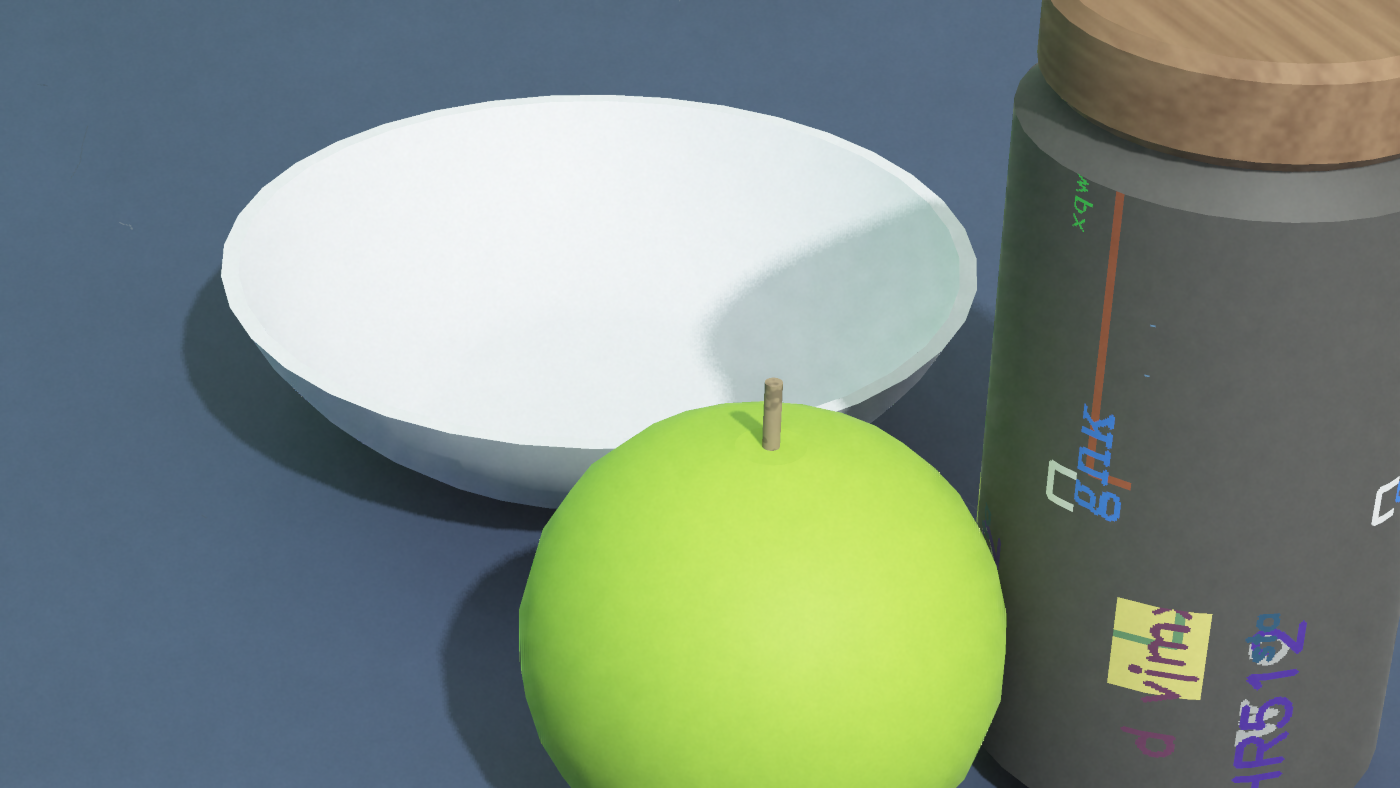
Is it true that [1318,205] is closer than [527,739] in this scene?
Yes

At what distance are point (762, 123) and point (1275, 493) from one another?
7.67 inches

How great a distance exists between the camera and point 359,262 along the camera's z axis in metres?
0.539

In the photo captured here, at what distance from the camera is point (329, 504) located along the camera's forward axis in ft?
1.633

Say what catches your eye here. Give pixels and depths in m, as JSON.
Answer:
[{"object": "bowl", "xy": [589, 280], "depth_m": 0.557}]

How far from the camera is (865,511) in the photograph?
0.387 m

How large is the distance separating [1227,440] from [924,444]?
14.0 cm

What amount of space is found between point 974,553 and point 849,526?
0.074 ft

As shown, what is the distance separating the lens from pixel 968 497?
505 millimetres

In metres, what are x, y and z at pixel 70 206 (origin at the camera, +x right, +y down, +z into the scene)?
(-0.130, -0.039, 0.592)

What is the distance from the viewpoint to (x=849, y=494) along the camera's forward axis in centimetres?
38.9

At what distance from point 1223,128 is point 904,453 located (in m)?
0.069

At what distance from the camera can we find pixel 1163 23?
1.213 feet

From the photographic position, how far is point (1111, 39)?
0.368 meters

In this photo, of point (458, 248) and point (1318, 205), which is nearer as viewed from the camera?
point (1318, 205)

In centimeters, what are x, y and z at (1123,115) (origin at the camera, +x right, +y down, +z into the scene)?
(5.5, -3.6, 37.1)

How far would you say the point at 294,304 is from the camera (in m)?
0.517

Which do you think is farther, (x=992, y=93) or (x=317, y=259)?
(x=992, y=93)
